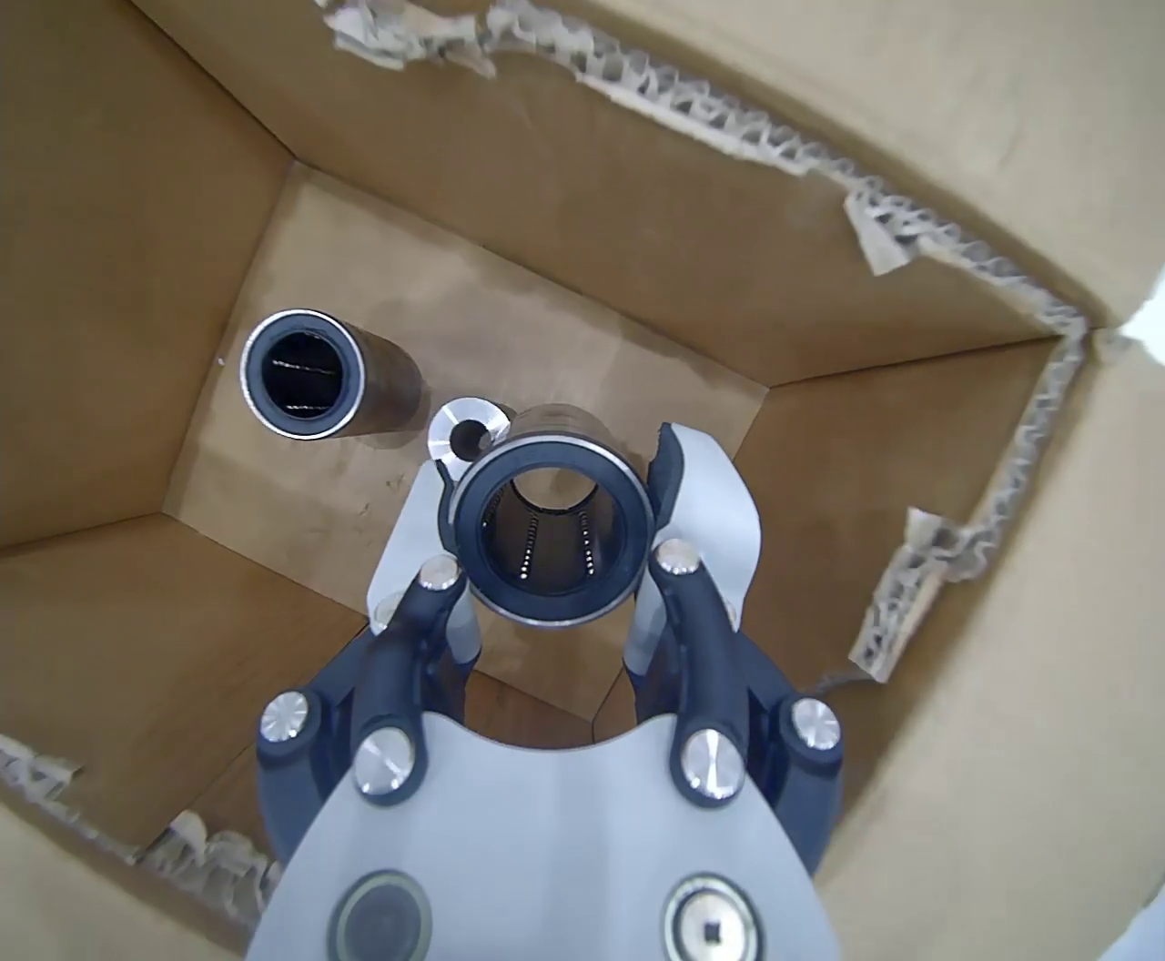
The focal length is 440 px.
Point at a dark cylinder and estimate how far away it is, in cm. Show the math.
Location: (313, 375)
Edges: (244, 349), (411, 419)
Size in the image = √((411 - 244)² + (419 - 349)²) = 181 px
Actual size ≈ 7.8 cm
Depth = focal length · actual size / size in the image = 440 · 7.8 / 181 = 19.0 cm
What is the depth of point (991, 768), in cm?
9.1
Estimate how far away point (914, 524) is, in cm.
9.7
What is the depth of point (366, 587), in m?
0.249
